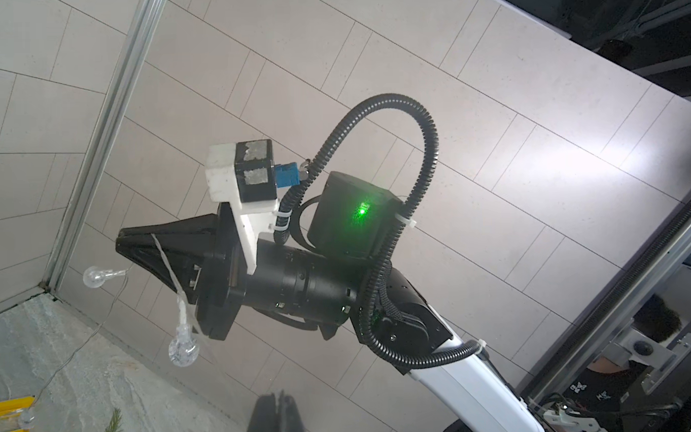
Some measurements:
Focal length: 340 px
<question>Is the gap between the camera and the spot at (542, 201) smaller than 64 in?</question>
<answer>Yes</answer>
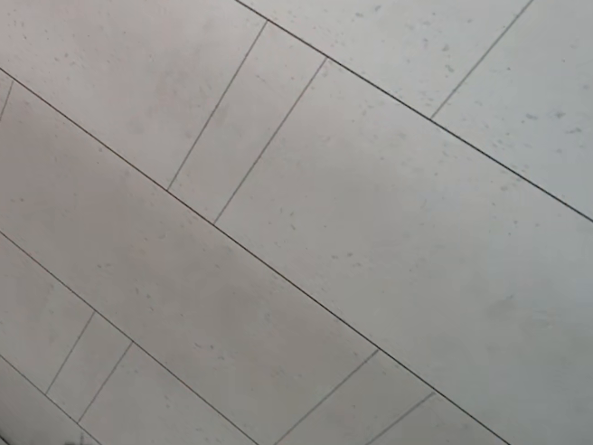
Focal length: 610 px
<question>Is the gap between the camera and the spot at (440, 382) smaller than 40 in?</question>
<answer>Yes</answer>
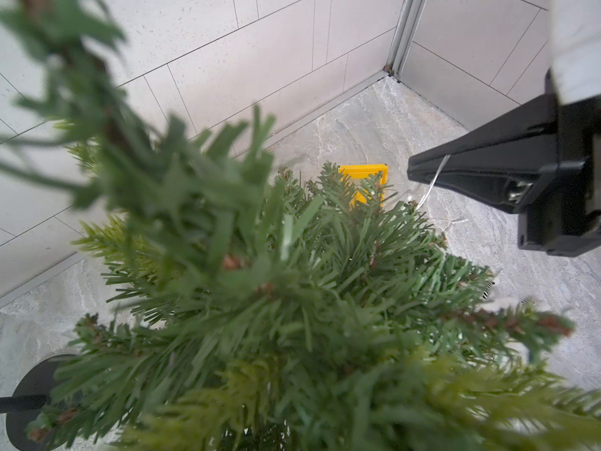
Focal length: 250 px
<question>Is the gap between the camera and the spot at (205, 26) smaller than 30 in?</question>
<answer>Yes</answer>
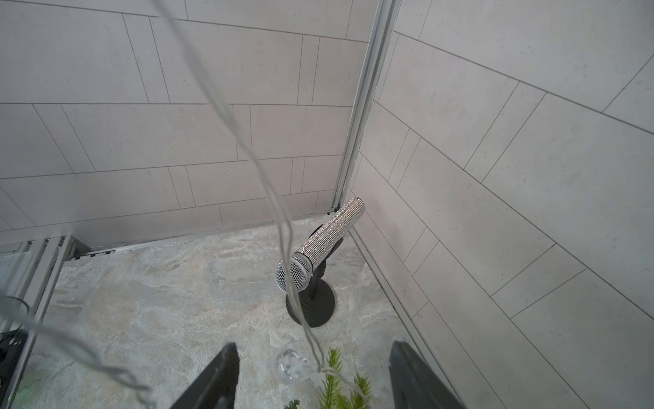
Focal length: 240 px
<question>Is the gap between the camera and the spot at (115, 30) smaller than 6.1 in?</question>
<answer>No</answer>
